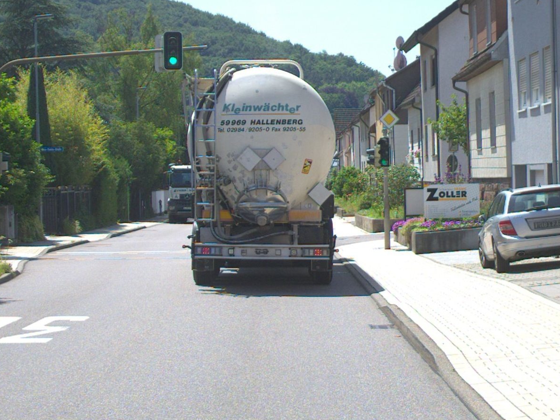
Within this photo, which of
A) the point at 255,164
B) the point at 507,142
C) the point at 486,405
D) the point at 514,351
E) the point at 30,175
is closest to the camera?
the point at 486,405

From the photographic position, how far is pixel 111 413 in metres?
12.0

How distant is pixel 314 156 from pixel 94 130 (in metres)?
45.2

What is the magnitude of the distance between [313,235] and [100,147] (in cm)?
4561

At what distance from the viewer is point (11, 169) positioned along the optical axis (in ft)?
149

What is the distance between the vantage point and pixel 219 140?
2648 centimetres

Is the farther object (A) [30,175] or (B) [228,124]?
(A) [30,175]

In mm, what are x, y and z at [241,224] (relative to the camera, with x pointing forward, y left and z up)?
(27197, 639, -240)

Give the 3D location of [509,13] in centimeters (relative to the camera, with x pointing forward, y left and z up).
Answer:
(4391, -623, 530)

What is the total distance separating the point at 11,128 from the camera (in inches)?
2066

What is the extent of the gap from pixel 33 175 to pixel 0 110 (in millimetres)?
6981

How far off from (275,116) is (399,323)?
6872 millimetres

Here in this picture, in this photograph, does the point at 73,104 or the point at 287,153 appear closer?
the point at 287,153

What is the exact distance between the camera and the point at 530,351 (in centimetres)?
1511

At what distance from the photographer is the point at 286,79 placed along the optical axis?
88.2 feet

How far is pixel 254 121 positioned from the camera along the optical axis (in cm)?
2663

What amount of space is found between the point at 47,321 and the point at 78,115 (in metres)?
48.9

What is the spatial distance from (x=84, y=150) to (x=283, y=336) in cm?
5124

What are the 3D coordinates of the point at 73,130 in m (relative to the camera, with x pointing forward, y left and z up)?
(69.44, 8.79, 3.38)

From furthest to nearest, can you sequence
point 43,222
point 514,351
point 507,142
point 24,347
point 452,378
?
1. point 43,222
2. point 507,142
3. point 24,347
4. point 514,351
5. point 452,378

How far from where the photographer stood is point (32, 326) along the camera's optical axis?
20022 millimetres

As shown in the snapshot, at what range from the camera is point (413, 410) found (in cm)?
1215

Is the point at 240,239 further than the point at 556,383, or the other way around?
the point at 240,239
